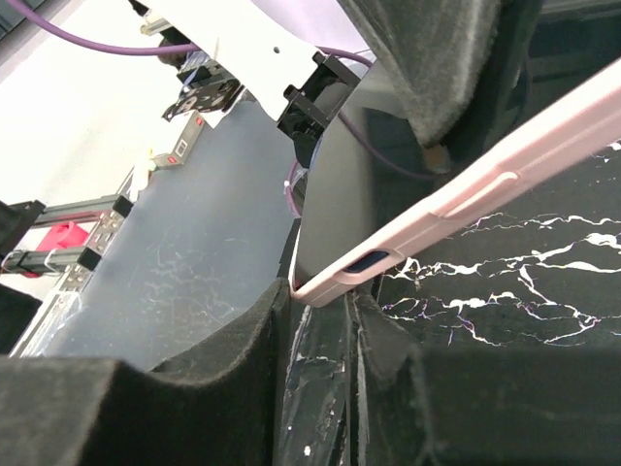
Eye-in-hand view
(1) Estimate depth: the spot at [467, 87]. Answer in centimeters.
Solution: 7.2 centimeters
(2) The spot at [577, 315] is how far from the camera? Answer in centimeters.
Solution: 29.5 centimeters
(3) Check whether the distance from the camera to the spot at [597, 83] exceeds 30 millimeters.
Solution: yes
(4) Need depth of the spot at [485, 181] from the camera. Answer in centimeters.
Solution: 6.8 centimeters
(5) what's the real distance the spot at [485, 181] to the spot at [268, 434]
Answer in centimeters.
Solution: 6.6 centimeters
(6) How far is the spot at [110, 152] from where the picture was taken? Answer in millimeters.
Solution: 1922 millimeters
